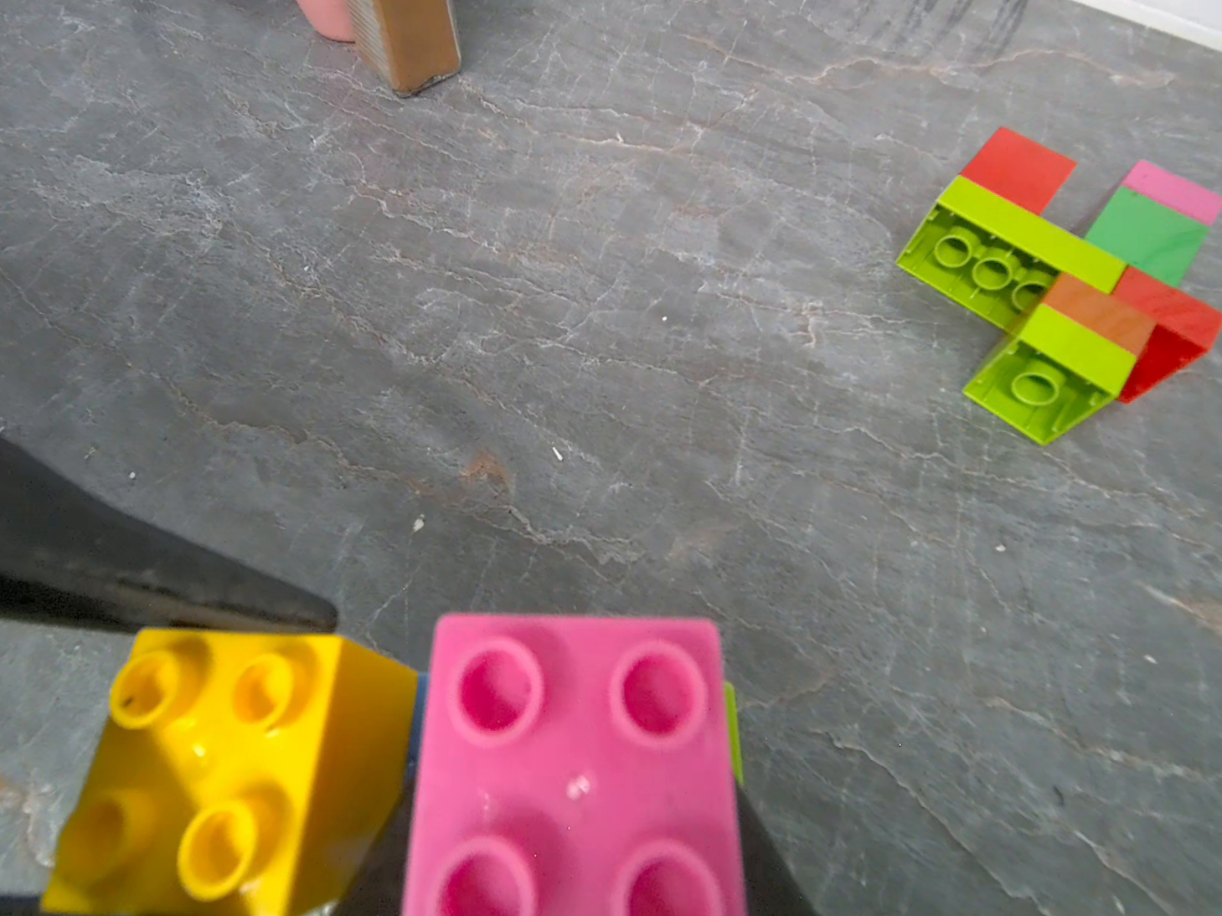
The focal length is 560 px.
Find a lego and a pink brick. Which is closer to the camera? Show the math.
Lego: at (575, 827), depth ≈ 5.3 cm
Pink brick: at (1150, 178), depth ≈ 21.8 cm
Comparison: 5.3 < 21.8
Answer: lego
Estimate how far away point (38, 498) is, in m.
0.067
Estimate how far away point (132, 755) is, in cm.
7.4
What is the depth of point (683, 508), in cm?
19.3
